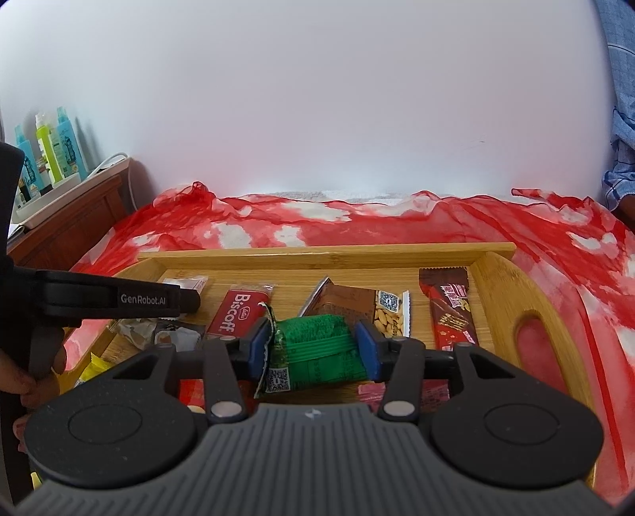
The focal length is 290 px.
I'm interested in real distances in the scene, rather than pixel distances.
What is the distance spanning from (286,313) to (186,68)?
49.3cm

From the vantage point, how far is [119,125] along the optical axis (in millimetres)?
532

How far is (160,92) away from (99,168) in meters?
0.210

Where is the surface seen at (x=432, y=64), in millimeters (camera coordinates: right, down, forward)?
(173, -275, 345)

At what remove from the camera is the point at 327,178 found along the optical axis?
49.5 centimetres

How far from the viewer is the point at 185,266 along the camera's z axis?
0.285 meters

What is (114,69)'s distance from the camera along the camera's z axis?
45.4 centimetres

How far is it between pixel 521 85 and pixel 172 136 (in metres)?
0.639

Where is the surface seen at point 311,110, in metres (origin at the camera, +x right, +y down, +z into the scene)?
(-0.004, -0.228, 0.436)

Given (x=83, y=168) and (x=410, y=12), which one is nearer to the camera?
(x=410, y=12)

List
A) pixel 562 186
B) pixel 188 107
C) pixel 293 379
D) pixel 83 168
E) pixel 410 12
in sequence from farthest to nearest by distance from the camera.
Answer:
pixel 83 168 > pixel 188 107 > pixel 562 186 > pixel 410 12 > pixel 293 379

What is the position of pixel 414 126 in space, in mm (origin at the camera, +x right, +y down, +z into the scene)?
(153, -194, 407)

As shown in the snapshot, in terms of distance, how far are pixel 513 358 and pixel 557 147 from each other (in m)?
0.418

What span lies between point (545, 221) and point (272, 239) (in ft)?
1.146

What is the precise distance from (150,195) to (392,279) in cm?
61.4

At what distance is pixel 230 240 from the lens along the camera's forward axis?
1.142 ft

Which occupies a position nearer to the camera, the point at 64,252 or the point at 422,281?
the point at 422,281

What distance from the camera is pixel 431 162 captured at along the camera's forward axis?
0.431 m

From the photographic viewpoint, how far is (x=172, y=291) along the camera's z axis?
0.519ft

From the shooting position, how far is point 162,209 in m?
0.546

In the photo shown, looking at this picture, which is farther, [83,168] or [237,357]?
[83,168]

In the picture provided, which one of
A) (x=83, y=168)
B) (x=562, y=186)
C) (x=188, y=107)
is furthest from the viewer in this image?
(x=83, y=168)

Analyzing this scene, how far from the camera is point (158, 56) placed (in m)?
0.427
